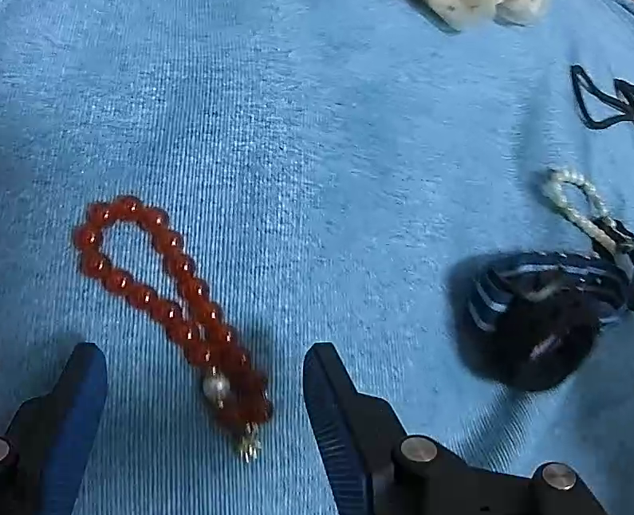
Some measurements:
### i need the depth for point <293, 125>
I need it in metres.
0.157 metres

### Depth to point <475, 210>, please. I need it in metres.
0.184 metres

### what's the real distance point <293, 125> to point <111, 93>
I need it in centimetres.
5.9 centimetres

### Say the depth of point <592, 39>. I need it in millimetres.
319 millimetres

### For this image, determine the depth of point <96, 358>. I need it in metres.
0.101 metres

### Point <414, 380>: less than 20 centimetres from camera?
yes

